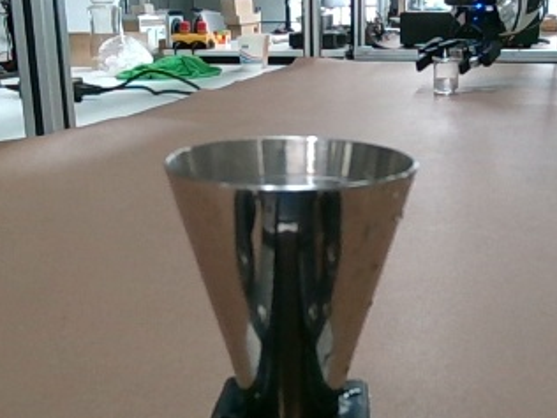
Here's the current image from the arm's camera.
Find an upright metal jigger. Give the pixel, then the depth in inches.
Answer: [289, 258], 4.3 in
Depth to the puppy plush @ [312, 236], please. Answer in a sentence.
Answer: I don't see any puppy plush in this image.
